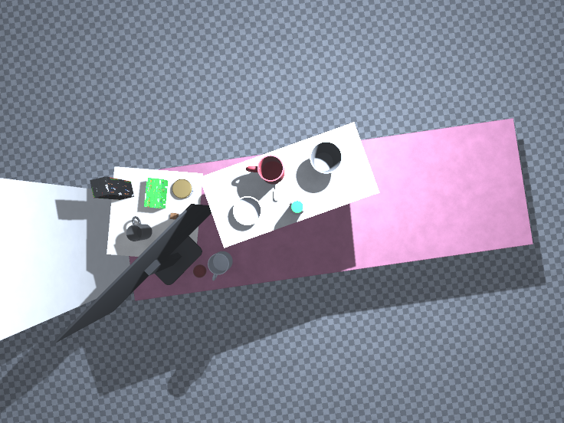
Between the bottle at (296, 207) and the monitor at (149, 265), which is further from where the shot was taken?

the monitor

Tell me how far into the scene the can at (182, 188) sits, measured from the camera.

1.62 metres

How far is it from the surface at (103, 309) over to the mug at (136, 231)?

0.40 metres

Pick the nearer of the surface at (103, 309) and the mug at (136, 231).

the surface at (103, 309)

Depth estimate for the surface at (160, 275), please.

1.65 metres

Does the camera see the surface at (458, 59) from a shorter distance than the surface at (222, 239)? Reply YES or NO.

NO

How far away does the surface at (350, 404) sit from the point where this was shot?

2.40 metres

Give me the range from the camera to the surface at (133, 329).

2.45 metres

